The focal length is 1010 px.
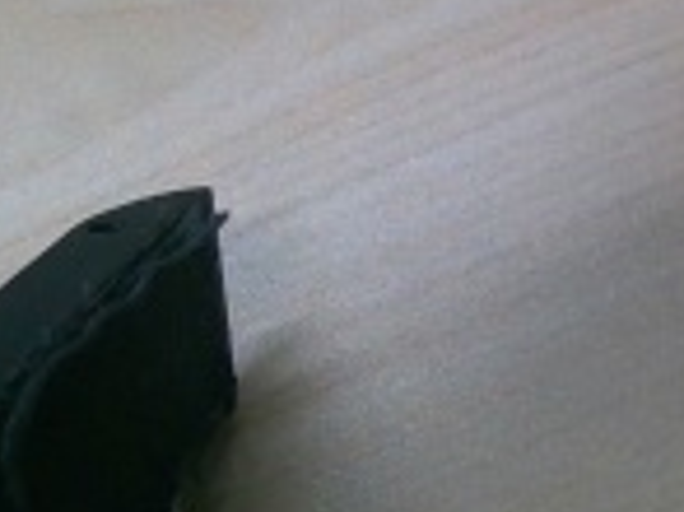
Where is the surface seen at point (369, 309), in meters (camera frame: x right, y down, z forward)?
(0.003, 0.006, 0.110)

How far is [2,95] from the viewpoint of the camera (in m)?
0.131

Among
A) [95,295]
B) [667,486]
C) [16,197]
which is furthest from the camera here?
[16,197]

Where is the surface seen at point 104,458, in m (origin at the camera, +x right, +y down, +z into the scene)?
(-0.015, 0.013, 0.073)

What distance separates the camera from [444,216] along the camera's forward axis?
113 mm

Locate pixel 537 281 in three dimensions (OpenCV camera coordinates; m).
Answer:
(0.021, 0.003, 0.107)

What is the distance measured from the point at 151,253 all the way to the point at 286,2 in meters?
0.057

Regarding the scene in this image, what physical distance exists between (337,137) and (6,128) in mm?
39

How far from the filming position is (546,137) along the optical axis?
4.49 inches

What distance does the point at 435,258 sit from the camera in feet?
0.363

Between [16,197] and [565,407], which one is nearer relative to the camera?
[565,407]

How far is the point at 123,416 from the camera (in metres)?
0.075

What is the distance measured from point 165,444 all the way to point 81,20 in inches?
2.79

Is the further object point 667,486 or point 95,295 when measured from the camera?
point 667,486

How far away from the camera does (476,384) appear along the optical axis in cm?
10.4

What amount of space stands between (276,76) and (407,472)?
0.167 feet

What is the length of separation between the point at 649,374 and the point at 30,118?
7.8cm

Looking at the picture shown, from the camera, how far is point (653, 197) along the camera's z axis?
4.27 inches

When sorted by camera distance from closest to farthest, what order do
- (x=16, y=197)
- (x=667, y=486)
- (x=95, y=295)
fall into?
1. (x=95, y=295)
2. (x=667, y=486)
3. (x=16, y=197)

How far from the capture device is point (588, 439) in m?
0.099

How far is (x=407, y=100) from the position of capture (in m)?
0.120
